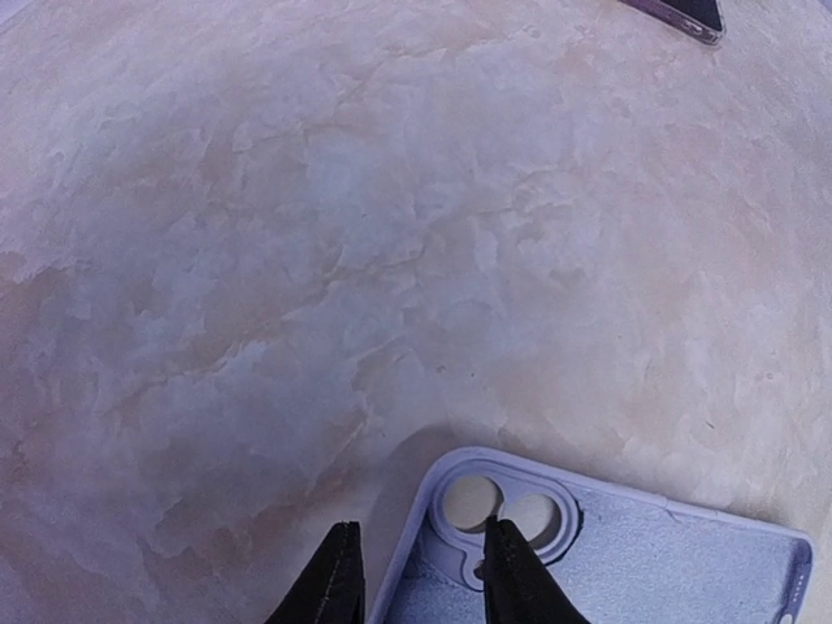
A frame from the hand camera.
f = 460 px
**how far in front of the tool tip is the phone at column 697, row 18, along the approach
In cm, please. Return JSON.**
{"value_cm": 17}

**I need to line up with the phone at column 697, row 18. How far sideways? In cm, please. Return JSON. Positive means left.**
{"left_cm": -15}

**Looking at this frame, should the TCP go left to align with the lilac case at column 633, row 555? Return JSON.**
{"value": false}

